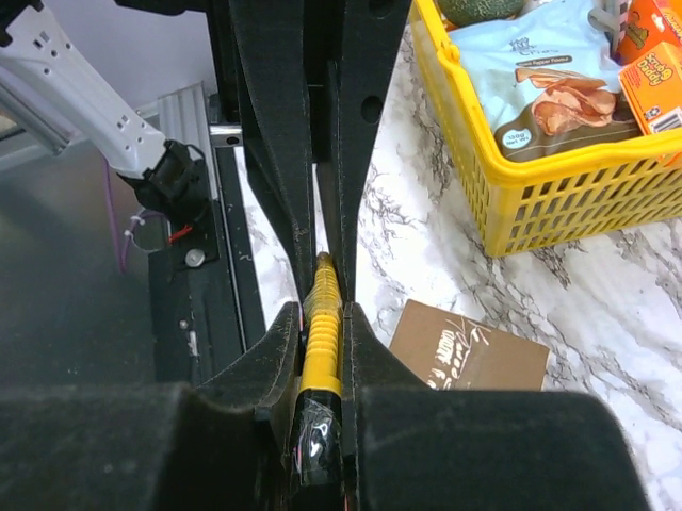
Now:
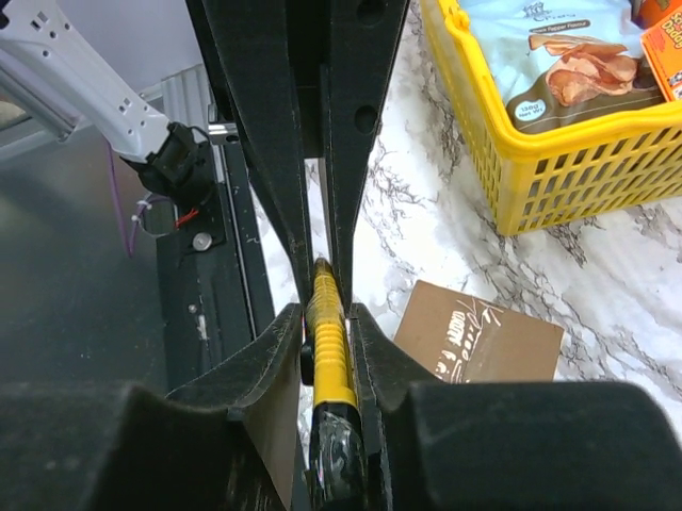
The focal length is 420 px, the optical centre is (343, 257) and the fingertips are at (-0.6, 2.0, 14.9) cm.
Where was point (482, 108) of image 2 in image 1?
[471, 135]
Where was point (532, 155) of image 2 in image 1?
[518, 182]
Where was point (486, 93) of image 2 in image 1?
[475, 121]
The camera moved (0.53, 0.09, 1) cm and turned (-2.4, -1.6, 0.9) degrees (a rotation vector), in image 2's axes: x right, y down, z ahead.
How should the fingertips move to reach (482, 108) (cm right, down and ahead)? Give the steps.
Same point in image 1: (471, 135)
Lens distortion: small
Without the rotation = (471, 135) rotated by (2.4, 1.6, -0.9) degrees = (484, 112)
Parallax in y = 112 − 108 = 4 px, too small to triangulate
Depth by eye ≈ 32.9 cm
Right of the camera = (x − centre x) × depth ÷ focal length = (482 − 343) × 32.9 ÷ 420 = 10.9 cm
Down from the camera = (y − centre y) × depth ÷ focal length = (108 − 257) × 32.9 ÷ 420 = -11.7 cm
From the fingertips = (right, down, depth) − fingertips = (10.9, -11.7, 32.9) − (-0.6, 2.0, 14.9) = (11.5, -13.7, 18.0) cm
Would closing now pinch that exact spot? no
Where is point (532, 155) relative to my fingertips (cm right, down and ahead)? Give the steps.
Same point in image 1: (518, 182)
Lens distortion: small
Without the rotation = (518, 182) rotated by (2.4, 1.6, -0.9) degrees = (532, 160)
Parallax in y = 160 − 155 = 5 px, too small to triangulate
Depth by eye ≈ 30.8 cm
Right of the camera = (x − centre x) × depth ÷ focal length = (532 − 343) × 30.8 ÷ 420 = 13.9 cm
Down from the camera = (y − centre y) × depth ÷ focal length = (155 − 257) × 30.8 ÷ 420 = -7.5 cm
From the fingertips = (right, down, depth) − fingertips = (13.9, -7.5, 30.8) − (-0.6, 2.0, 14.9) = (14.5, -9.5, 15.9) cm
Would closing now pinch that exact spot? no
